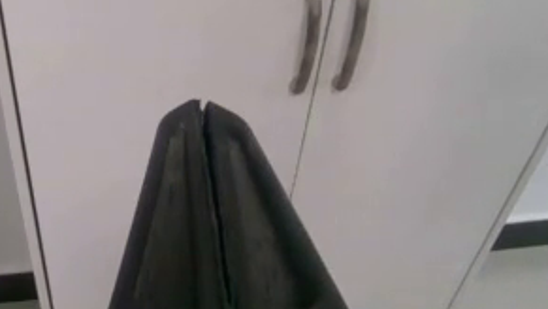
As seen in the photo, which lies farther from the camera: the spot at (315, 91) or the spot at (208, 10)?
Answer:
the spot at (315, 91)
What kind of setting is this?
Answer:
It is an indoor room with pale walls and a dark strip along the bottom of the wall.
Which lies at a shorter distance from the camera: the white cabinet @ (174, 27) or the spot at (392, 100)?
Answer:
the white cabinet @ (174, 27)
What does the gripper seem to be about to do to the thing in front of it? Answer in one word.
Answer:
Open
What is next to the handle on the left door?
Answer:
Another curved metal handle, on the right door, is next to it.
